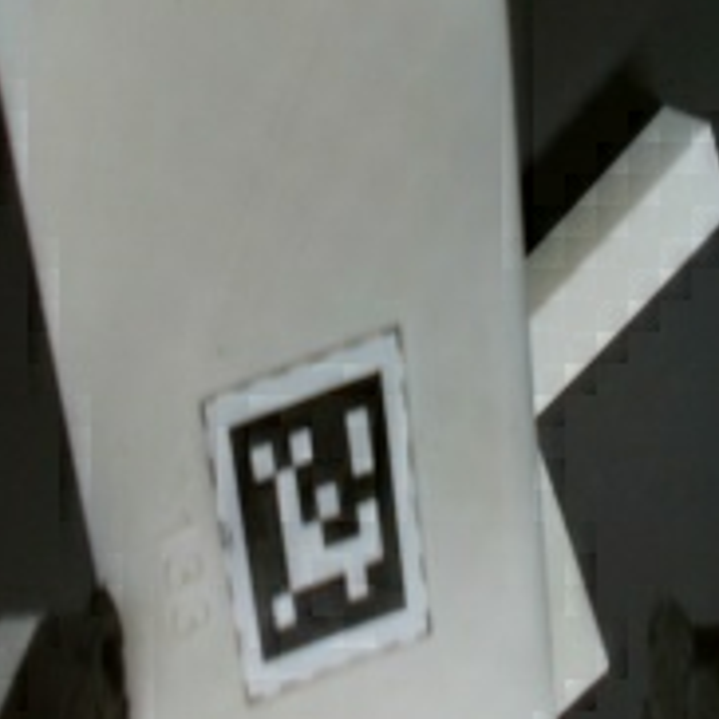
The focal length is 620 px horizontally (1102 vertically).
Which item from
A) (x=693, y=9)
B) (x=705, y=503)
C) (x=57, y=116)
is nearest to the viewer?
(x=57, y=116)

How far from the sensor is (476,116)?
72 mm

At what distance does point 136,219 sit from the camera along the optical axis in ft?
0.23

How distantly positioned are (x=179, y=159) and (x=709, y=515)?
275 millimetres

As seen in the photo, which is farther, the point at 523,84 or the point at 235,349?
the point at 523,84

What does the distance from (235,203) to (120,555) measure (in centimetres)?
2.9

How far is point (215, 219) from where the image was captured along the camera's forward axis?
72 millimetres

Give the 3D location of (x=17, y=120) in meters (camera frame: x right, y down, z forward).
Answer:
(-0.038, -0.015, 0.069)

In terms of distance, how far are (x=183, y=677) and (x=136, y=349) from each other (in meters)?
0.03

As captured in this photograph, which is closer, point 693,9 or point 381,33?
point 381,33

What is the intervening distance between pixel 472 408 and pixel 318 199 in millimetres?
24

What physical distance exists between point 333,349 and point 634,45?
207 millimetres

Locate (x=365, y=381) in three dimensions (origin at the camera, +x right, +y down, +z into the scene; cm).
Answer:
(0.1, 0.1, 7.6)

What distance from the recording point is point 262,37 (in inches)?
2.71

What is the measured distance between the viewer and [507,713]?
0.282ft

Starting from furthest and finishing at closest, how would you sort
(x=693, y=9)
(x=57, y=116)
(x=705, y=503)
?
(x=705, y=503)
(x=693, y=9)
(x=57, y=116)

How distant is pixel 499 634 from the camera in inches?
3.30

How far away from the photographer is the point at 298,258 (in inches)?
2.89

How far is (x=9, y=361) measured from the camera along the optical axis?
0.24 meters

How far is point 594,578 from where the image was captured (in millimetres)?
279

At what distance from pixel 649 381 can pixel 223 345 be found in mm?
234

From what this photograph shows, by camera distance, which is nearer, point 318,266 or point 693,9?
point 318,266

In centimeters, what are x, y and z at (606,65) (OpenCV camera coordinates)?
(9.4, -6.3, 23.9)
